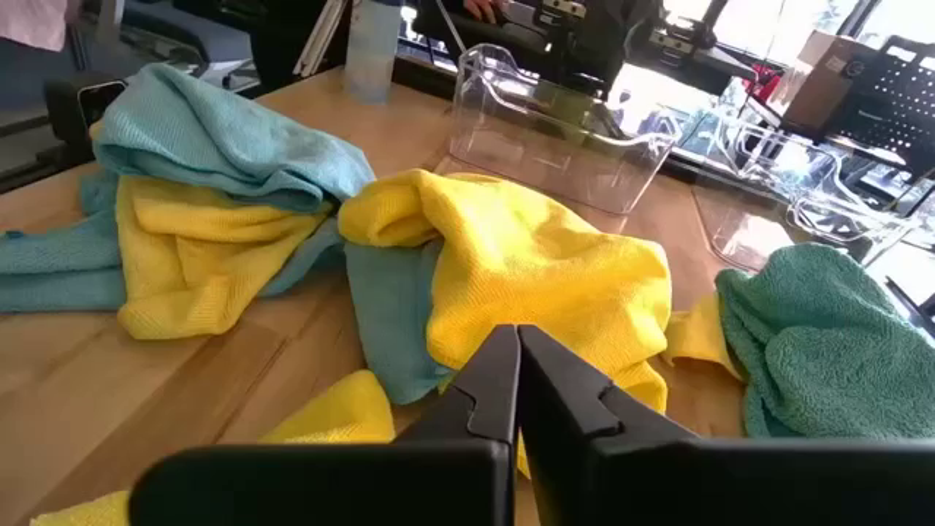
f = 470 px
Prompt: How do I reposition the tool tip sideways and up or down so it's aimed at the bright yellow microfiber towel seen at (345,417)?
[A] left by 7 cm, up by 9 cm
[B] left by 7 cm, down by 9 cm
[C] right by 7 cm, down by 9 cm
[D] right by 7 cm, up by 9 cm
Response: B

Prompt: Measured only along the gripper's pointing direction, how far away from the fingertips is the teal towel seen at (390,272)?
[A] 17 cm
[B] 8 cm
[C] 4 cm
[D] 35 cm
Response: A

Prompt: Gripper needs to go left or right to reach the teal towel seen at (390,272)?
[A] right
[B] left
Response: B

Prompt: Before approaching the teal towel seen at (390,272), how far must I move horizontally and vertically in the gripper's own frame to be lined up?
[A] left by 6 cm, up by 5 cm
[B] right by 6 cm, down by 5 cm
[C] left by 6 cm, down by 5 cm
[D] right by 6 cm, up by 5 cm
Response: C

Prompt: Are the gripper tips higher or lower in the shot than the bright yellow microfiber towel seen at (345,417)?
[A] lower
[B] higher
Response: B

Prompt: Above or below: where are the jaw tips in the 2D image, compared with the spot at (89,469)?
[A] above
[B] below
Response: A

